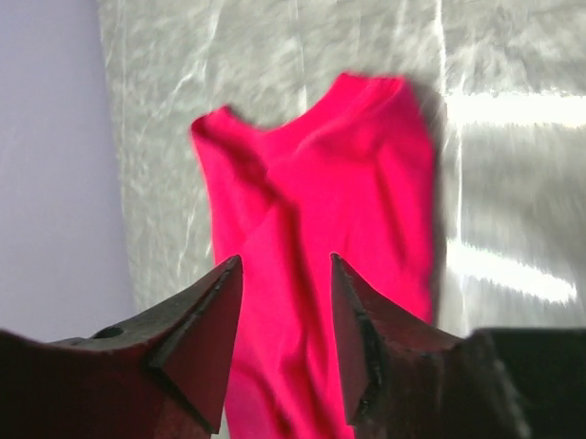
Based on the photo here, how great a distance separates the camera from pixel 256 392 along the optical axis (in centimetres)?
34.0

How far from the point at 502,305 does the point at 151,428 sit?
146 millimetres

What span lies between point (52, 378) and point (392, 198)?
0.165 meters

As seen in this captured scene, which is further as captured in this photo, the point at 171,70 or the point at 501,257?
the point at 171,70

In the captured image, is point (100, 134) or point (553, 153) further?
point (100, 134)

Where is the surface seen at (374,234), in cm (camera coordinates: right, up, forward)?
(4.3, -0.8, 20.0)

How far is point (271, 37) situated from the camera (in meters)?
0.240

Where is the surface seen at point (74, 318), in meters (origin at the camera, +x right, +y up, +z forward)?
(-0.395, -0.180, 0.676)

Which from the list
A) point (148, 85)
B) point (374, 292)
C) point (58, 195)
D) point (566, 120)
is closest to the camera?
point (374, 292)

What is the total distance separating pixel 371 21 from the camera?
0.180 m

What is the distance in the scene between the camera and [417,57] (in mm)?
165

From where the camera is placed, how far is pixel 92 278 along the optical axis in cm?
67.8

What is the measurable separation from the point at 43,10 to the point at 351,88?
57.7 centimetres

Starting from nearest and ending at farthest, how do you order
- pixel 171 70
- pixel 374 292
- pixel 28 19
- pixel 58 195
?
pixel 374 292 < pixel 171 70 < pixel 28 19 < pixel 58 195

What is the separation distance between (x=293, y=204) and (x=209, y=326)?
0.534 ft

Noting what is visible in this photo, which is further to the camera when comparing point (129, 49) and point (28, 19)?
point (28, 19)

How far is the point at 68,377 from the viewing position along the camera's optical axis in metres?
0.045

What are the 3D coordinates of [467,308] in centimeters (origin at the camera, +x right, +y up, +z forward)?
(8.0, -4.1, 17.0)

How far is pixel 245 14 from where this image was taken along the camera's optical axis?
25.7cm

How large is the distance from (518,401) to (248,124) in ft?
0.886

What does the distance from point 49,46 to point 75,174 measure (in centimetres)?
19.5

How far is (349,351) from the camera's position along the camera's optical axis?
0.308ft

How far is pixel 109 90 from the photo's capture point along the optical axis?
1.803 feet
